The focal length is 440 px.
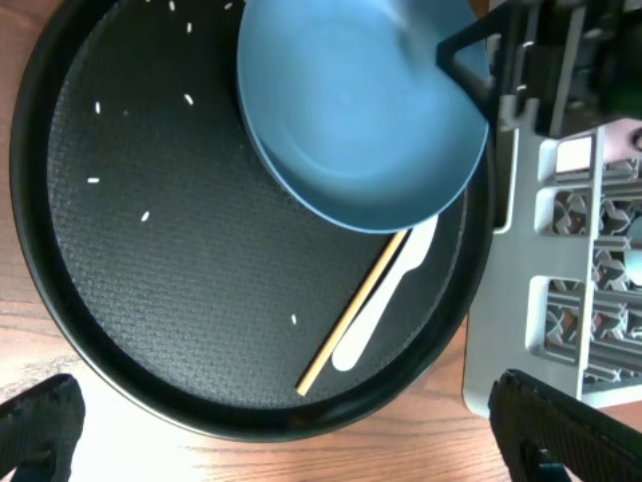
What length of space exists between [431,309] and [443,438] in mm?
125

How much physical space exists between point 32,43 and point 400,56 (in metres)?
0.26

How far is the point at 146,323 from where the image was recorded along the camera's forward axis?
269 mm

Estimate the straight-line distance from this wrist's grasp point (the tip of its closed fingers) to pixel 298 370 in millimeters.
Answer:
236

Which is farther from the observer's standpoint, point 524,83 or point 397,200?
point 397,200

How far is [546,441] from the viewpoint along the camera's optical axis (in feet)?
0.26

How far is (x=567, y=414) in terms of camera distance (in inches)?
3.02

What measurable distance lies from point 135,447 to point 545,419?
27.0 centimetres

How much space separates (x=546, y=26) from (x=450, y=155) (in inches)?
5.15

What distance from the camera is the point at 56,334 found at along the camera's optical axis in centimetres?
24.7

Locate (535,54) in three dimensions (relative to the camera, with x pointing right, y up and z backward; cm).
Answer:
(10.7, 9.4, -22.6)

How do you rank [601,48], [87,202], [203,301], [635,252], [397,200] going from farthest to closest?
1. [635,252]
2. [397,200]
3. [203,301]
4. [87,202]
5. [601,48]

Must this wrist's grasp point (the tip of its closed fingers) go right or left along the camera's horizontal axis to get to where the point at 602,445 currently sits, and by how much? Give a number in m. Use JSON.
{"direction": "right", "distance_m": 0.051}

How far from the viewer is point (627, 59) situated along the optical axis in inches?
8.34

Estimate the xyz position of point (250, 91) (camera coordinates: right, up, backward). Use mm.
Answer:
(-47, 99, -285)

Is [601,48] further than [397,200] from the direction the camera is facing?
No

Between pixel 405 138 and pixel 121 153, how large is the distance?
21.8 cm

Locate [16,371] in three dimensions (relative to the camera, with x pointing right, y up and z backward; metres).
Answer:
(-0.177, -0.076, -0.237)

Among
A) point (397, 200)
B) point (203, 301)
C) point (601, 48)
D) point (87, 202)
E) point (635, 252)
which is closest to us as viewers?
point (601, 48)

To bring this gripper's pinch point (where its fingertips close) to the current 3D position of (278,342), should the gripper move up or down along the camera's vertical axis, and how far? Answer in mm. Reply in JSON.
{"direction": "down", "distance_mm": 39}

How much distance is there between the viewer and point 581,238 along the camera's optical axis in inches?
13.10

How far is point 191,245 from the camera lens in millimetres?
282

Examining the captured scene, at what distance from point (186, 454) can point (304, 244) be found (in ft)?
0.55

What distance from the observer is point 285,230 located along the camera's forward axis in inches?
12.38

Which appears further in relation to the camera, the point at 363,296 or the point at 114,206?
the point at 363,296

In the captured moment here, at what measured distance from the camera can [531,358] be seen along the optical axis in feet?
1.18

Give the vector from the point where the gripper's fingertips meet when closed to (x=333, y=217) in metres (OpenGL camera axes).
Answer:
(0.016, 0.049, -0.189)
